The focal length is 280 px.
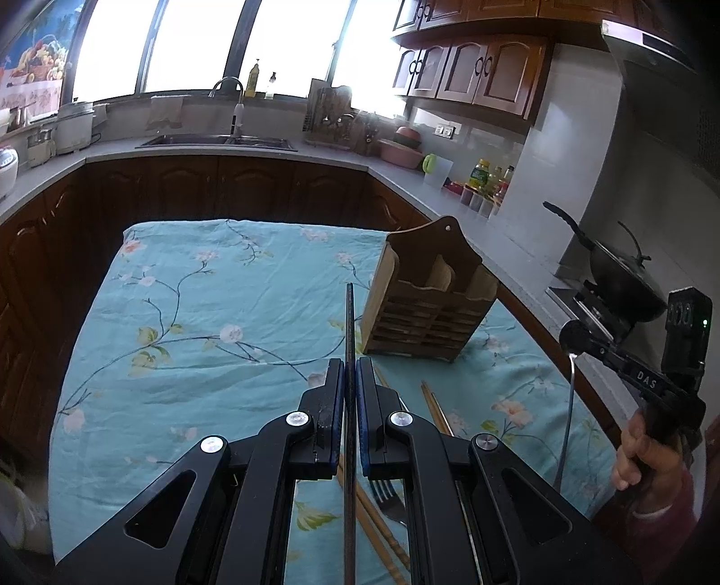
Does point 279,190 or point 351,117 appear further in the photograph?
point 351,117

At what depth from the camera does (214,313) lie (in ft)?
1.186

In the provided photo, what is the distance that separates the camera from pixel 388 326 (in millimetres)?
352

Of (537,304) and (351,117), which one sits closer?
(537,304)

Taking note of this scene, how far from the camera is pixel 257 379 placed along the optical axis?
30.1 cm

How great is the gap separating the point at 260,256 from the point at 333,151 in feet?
3.991

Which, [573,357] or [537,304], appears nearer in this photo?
[573,357]

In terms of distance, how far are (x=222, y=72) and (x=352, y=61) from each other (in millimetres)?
903

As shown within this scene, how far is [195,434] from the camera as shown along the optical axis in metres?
0.223

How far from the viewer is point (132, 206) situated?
96.9cm

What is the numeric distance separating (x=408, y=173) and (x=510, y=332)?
1.247 metres

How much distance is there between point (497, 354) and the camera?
44.7 cm

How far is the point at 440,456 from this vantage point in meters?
0.060

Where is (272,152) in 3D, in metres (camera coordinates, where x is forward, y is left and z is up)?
(1.101, 0.334, 0.649)

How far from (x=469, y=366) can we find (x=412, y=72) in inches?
70.38

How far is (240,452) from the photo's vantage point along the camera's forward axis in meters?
0.063

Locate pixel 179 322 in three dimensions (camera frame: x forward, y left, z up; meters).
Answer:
(0.328, 0.226, -0.035)

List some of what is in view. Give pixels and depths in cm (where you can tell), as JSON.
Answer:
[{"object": "fork", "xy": [389, 495], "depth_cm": 22.4}, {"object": "floral cloth", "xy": [203, 315], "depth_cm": 35.2}, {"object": "thin metal rod", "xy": [350, 324]}, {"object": "wooden caddy", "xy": [428, 297], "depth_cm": 32.4}]
